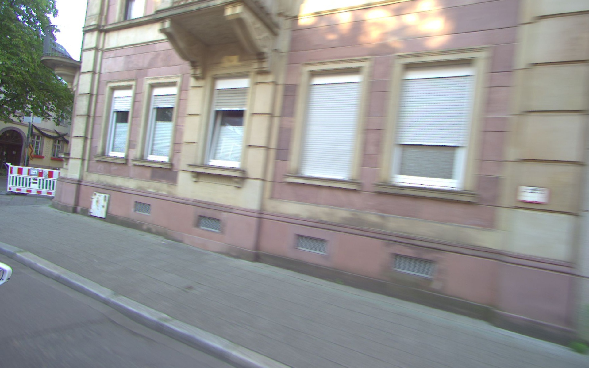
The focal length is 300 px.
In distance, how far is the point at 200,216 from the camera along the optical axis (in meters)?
6.32

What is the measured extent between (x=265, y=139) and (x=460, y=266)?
12.4ft

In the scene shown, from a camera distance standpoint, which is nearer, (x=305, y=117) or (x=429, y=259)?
(x=429, y=259)

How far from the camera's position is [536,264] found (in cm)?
376

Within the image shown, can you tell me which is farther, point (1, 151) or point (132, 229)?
point (1, 151)

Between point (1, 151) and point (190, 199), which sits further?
point (1, 151)

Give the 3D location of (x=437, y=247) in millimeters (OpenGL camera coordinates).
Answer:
(2038, -759, -4339)

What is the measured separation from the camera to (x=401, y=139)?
4897 millimetres

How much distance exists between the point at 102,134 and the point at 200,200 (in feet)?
14.1

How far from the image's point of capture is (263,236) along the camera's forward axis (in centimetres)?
566

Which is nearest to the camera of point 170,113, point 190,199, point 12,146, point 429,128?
point 429,128

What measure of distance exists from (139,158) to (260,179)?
385 centimetres

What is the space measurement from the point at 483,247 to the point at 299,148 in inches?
128

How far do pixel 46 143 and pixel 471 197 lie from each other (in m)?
38.7

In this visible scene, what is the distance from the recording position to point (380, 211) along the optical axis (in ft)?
16.0

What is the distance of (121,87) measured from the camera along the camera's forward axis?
8221 millimetres

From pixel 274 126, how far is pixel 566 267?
473 centimetres

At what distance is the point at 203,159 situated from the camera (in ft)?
21.3

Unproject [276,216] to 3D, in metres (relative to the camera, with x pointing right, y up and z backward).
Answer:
(-0.36, -0.43, -5.62)

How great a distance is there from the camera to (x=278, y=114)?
5777mm

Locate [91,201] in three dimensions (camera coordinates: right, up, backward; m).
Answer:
(-5.49, -0.24, -8.15)

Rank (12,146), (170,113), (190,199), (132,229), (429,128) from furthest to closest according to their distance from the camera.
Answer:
(12,146) > (170,113) > (132,229) > (190,199) > (429,128)

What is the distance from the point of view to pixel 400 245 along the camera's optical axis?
455cm
